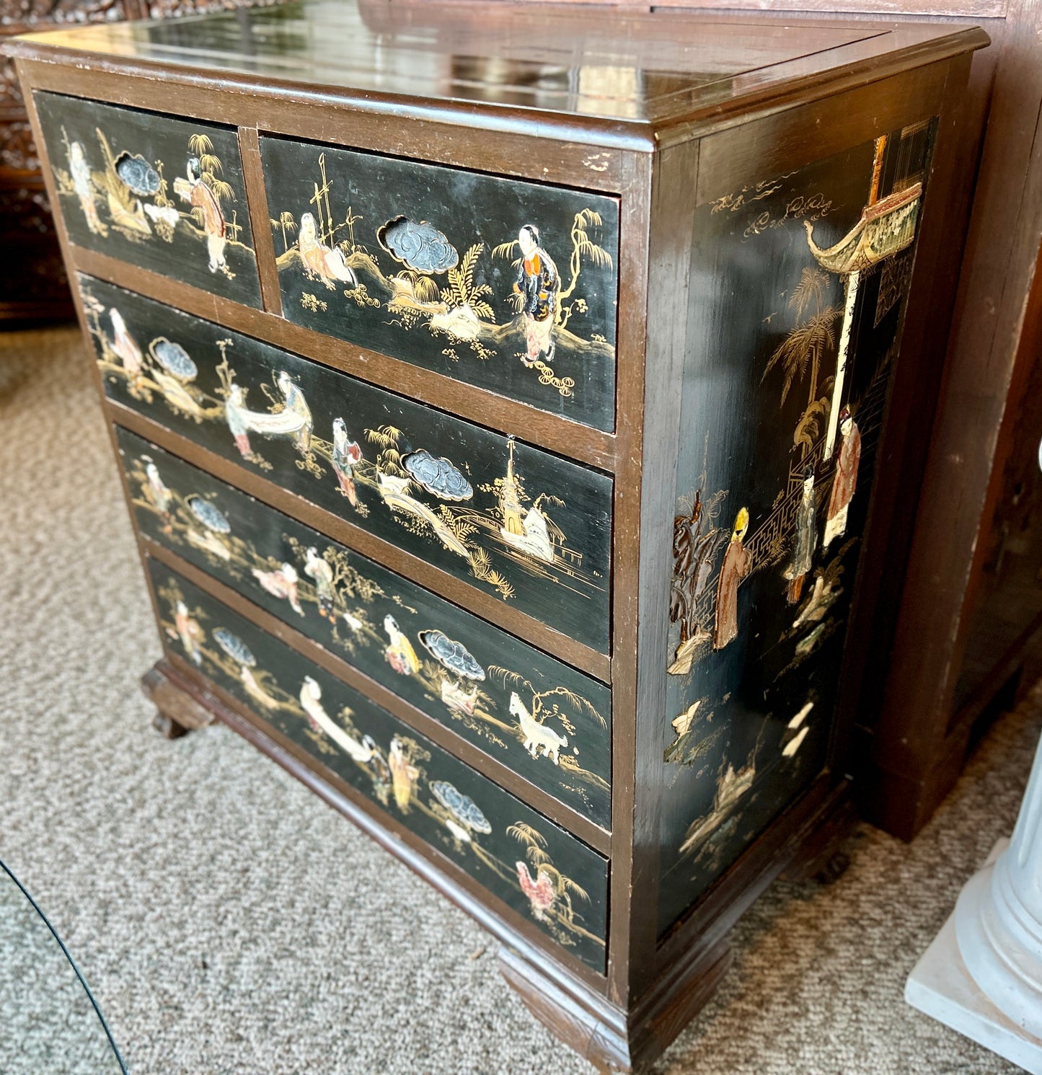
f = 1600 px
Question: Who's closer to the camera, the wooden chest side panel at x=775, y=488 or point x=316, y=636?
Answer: It's the wooden chest side panel at x=775, y=488.

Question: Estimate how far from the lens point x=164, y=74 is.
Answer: The depth is 4.7 feet.

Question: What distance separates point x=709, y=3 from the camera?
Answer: Roughly 5.0 feet.

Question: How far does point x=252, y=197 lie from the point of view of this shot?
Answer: Its depth is about 4.6 feet.

